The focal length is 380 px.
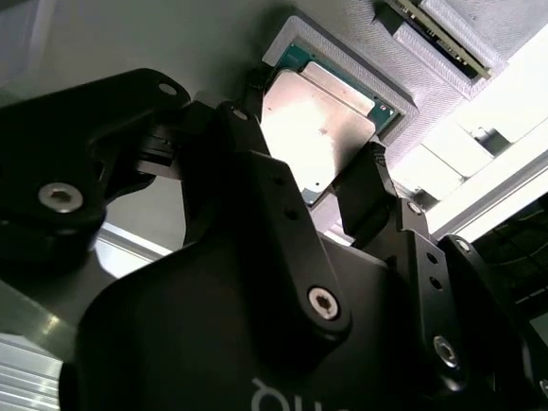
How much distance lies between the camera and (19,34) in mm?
125

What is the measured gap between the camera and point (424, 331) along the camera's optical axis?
7.9cm

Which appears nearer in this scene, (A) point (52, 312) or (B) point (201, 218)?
(A) point (52, 312)

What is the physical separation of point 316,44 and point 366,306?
0.086 metres

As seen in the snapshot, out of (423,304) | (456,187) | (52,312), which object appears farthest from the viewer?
(456,187)

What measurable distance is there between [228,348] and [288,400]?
0.044 ft

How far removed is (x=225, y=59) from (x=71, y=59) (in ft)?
0.187

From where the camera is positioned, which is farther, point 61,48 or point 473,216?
point 473,216

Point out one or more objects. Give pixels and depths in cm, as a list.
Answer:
- cpu [324, 113]: 13.8 cm

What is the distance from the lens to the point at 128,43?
0.135 meters

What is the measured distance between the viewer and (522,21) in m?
0.125

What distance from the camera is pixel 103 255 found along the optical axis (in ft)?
0.688

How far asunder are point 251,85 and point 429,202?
0.108 metres

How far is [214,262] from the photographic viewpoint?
76mm

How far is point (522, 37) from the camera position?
12.9cm

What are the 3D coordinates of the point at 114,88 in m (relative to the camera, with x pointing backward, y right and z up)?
(-0.098, -0.041, 0.030)

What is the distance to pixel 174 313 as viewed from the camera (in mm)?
64

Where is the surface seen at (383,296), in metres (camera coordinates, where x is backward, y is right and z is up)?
(-0.092, 0.027, -0.022)
